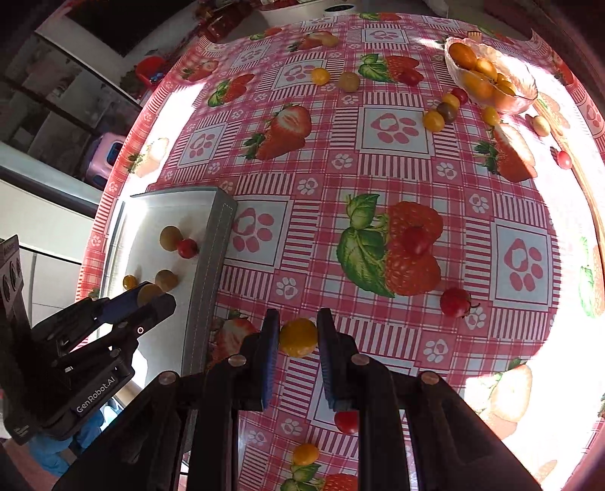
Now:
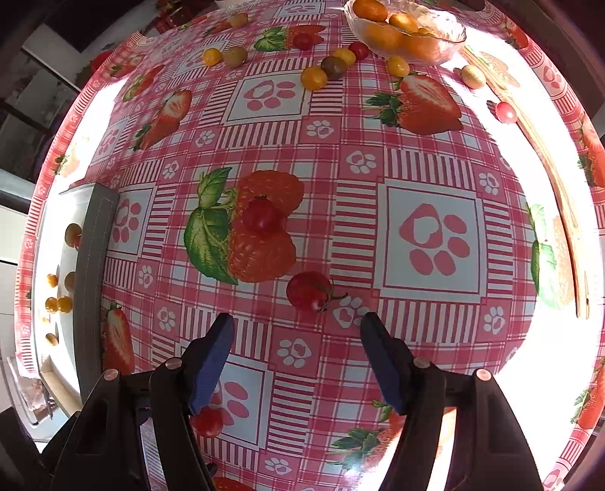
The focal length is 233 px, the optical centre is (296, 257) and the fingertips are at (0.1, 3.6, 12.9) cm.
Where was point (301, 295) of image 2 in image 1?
[451, 306]
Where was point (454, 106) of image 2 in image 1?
[530, 155]
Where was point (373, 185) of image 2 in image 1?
[487, 223]
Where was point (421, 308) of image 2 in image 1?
[515, 314]
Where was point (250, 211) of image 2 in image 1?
[407, 237]
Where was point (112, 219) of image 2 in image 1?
[230, 226]
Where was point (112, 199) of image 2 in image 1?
[232, 206]
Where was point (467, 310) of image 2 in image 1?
[540, 316]
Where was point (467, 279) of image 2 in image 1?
[541, 294]
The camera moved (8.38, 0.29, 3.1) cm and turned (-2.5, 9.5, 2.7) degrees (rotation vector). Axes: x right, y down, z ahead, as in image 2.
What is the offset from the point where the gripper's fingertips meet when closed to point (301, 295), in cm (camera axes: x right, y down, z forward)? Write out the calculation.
In image 1: (451, 306)
Lens distortion: too large to triangulate
Depth ~ 11.8 cm
Right of the camera = (x - centre x) * depth / focal length = (301 - 296) * 11.8 / 233 = 0.3 cm
Down from the camera = (y - centre y) * depth / focal length = (295 - 257) * 11.8 / 233 = 1.9 cm
Offset = (right, down, depth) - fingertips = (0.3, 1.9, 11.8) - (0.1, 3.6, 12.9) = (0.2, -1.7, -1.1) cm
Between the fingers? no
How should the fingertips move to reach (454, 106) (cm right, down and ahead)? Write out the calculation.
In image 1: (530, 155)
Lens distortion: too large to triangulate
Depth ~ 13.2 cm
Right of the camera ~ 13.4 cm
Down from the camera ~ -12.9 cm
Offset = (right, down, depth) - fingertips = (13.4, -12.9, 13.2) - (0.1, 3.6, 12.9) = (13.3, -16.5, 0.3) cm
Between the fingers? no
